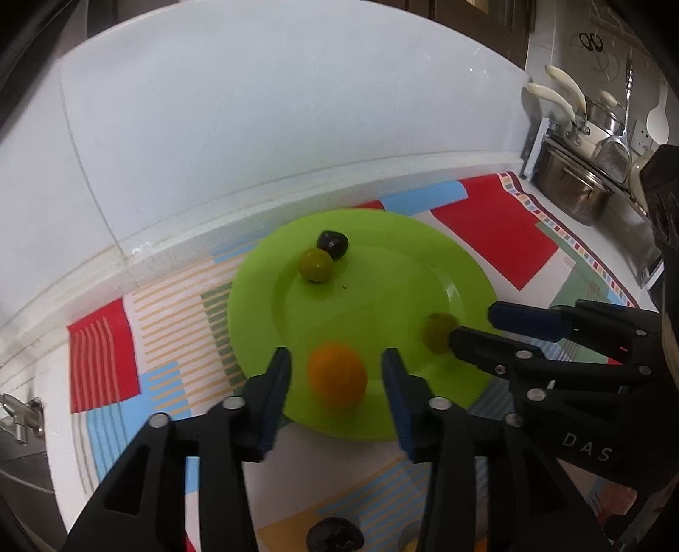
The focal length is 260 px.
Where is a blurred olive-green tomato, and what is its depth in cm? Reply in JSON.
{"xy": [437, 331], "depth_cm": 16.7}
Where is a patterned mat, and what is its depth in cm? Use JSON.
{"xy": [492, 229], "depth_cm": 29.5}
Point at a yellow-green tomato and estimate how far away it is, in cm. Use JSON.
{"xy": [315, 265], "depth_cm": 20.9}
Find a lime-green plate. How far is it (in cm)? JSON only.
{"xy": [382, 297], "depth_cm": 21.3}
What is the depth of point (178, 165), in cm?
16.7
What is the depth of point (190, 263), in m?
0.22
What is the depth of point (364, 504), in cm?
11.6
